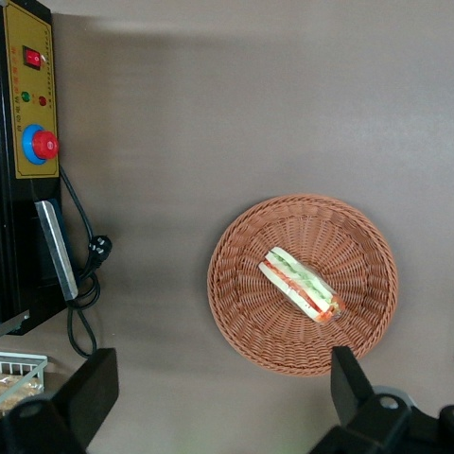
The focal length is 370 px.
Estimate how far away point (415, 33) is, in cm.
54.6
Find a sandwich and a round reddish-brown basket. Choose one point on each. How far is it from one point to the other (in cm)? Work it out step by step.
Sandwich: at (300, 284), depth ≈ 54.2 cm
Round reddish-brown basket: at (248, 323), depth ≈ 62.0 cm
Difference in the image plane ≈ 11.2 cm
Depth difference = 62.0 − 54.2 = 7.8 cm
Distance = √(difference in the image plane² + depth difference²) = √(11.2² + 7.8²) = 13.6 cm
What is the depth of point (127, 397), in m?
0.69
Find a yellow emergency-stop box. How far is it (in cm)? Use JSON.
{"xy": [35, 113], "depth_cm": 53.5}
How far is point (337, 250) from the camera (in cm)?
59.8
